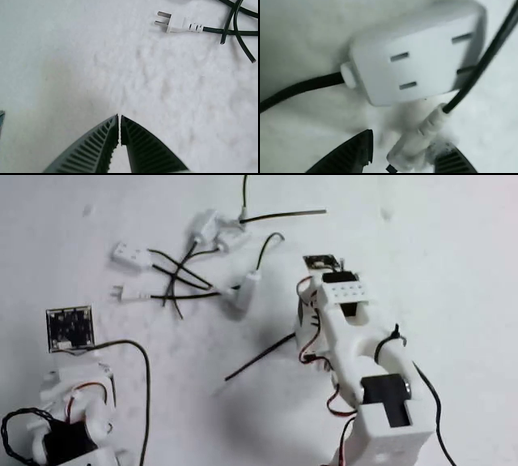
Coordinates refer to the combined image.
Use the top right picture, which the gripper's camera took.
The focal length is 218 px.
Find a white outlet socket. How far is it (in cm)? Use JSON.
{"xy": [421, 56], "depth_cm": 7.8}
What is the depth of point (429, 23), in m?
0.073
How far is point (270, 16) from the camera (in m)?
0.090
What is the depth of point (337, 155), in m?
0.106
